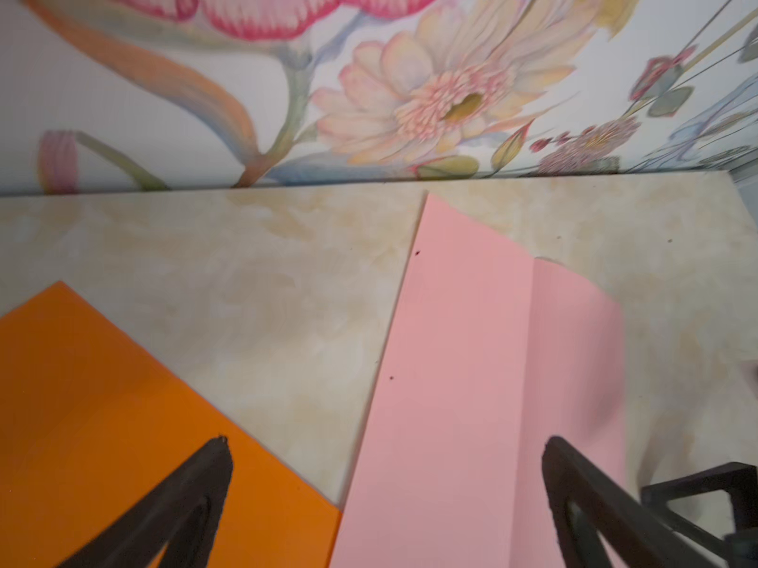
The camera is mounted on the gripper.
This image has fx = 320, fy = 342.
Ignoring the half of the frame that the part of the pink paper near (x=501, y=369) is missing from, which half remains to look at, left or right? right
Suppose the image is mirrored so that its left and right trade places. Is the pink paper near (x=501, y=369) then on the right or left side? left
